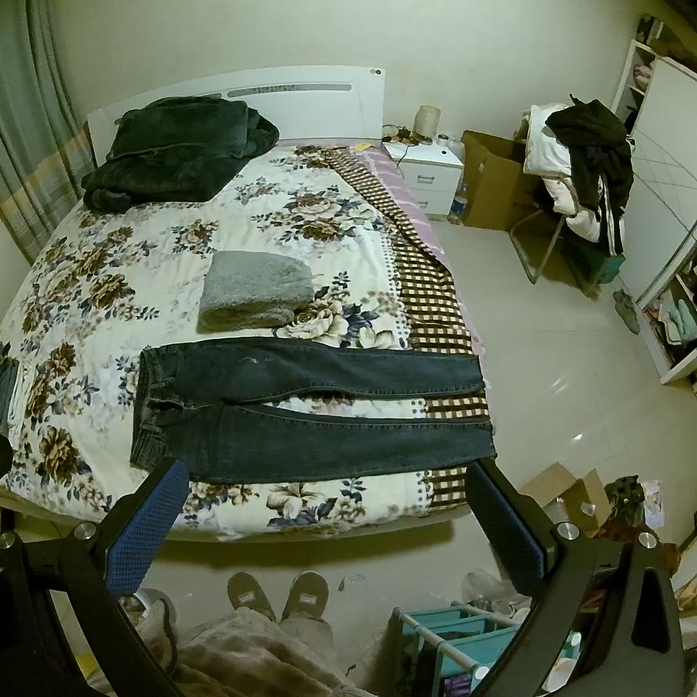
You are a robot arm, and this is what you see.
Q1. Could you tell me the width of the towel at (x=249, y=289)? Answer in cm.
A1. 28.7 centimetres

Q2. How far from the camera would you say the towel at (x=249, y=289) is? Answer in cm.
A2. 81.7 centimetres

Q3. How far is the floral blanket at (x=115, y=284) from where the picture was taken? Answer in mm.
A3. 938 millimetres

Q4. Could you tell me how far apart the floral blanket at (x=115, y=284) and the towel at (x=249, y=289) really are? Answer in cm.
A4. 54.7 centimetres

